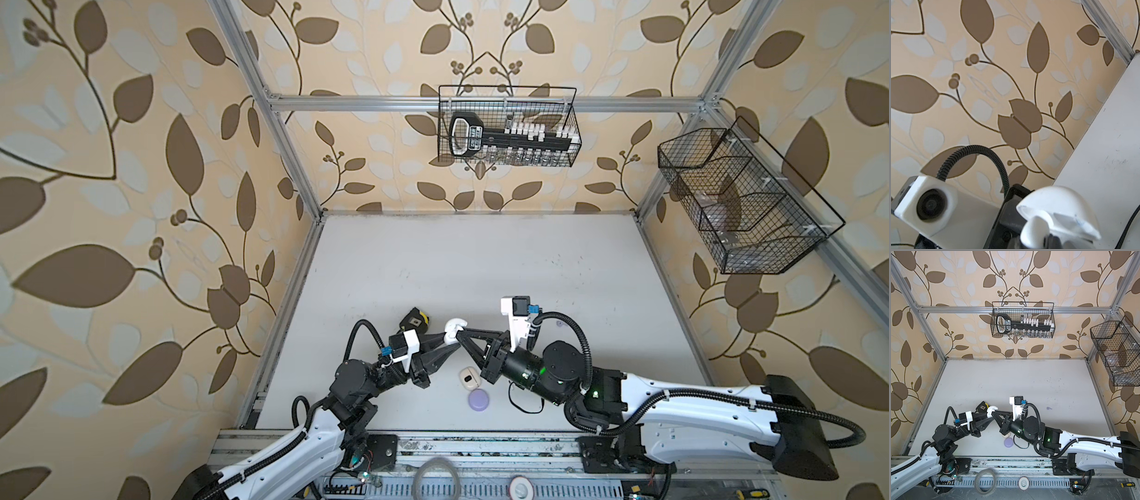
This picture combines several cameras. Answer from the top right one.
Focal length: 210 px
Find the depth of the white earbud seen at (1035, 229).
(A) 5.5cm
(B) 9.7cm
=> B
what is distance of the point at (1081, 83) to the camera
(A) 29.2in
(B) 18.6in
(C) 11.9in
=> A
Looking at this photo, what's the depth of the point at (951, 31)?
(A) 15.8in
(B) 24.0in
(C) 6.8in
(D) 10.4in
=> B
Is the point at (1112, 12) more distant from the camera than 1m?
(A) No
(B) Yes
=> A
